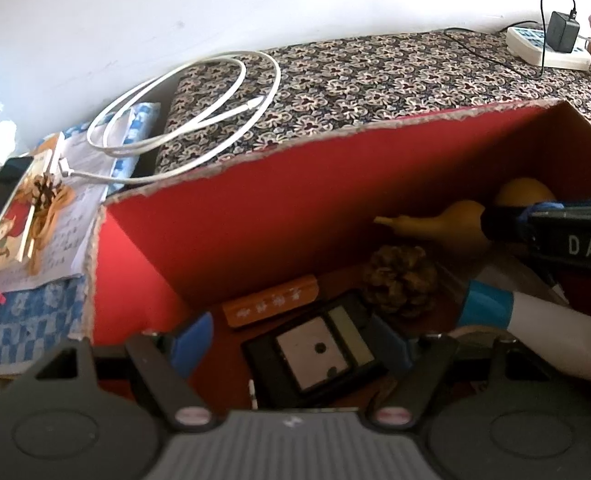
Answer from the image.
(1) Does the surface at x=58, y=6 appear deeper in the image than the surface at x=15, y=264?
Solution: yes
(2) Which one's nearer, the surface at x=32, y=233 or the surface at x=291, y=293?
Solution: The nearer to the camera, of the surface at x=32, y=233 and the surface at x=291, y=293, is the surface at x=291, y=293.
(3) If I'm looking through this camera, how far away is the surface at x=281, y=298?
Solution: From the viewpoint of this photo, the surface at x=281, y=298 is 23.7 cm away.
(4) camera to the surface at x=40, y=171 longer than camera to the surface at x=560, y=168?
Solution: yes
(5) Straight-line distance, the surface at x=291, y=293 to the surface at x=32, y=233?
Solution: Measured in 3D, the distance from the surface at x=291, y=293 to the surface at x=32, y=233 is 34.3 cm.
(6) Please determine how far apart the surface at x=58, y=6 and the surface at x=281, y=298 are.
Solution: The distance of the surface at x=58, y=6 from the surface at x=281, y=298 is about 58.1 cm.
